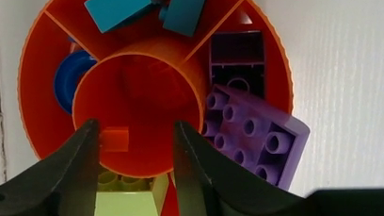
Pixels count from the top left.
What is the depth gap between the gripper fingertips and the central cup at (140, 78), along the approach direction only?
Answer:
82 mm
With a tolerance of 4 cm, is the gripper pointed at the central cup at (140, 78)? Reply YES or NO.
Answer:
NO
